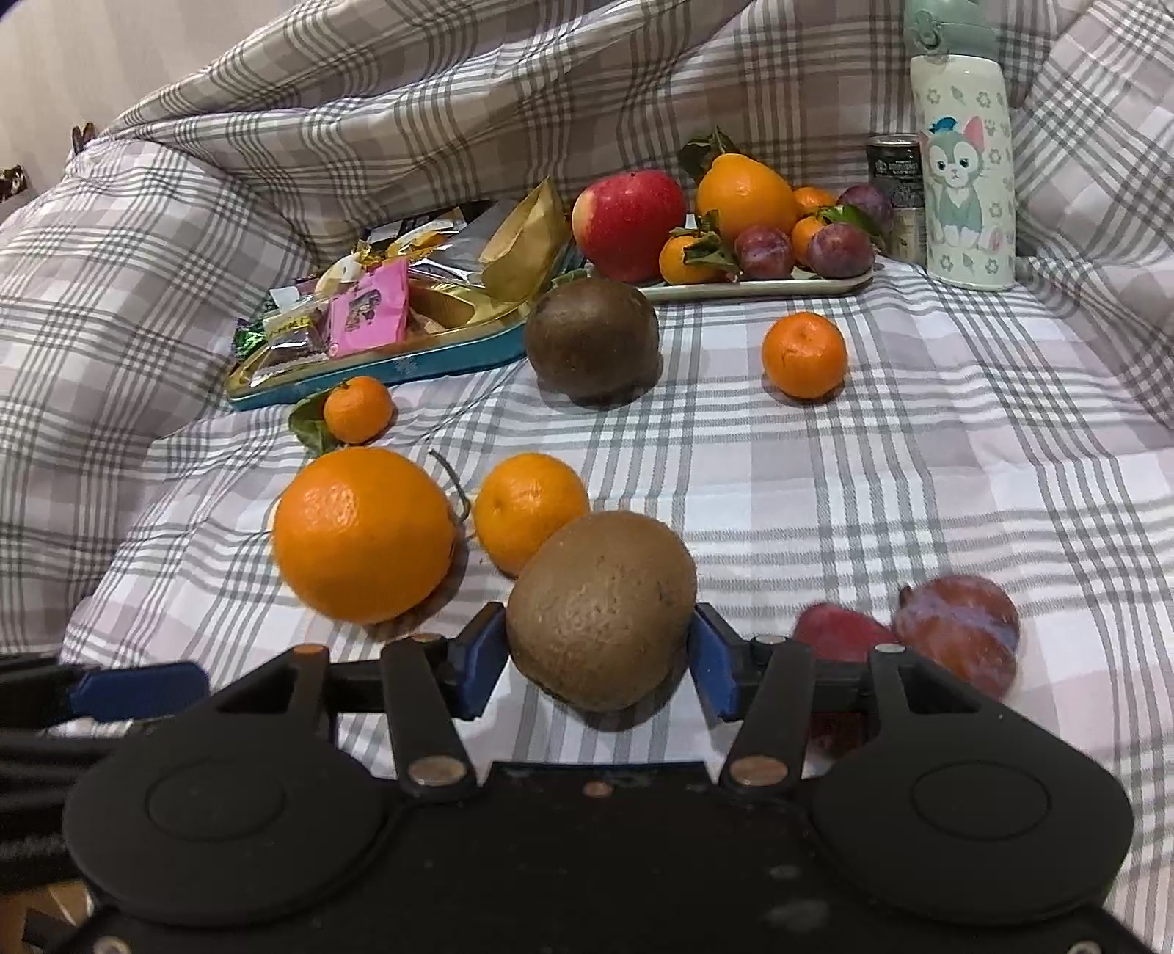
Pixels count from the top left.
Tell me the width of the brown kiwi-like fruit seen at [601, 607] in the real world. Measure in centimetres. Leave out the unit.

4.3

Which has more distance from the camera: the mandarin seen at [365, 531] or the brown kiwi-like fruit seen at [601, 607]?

mandarin

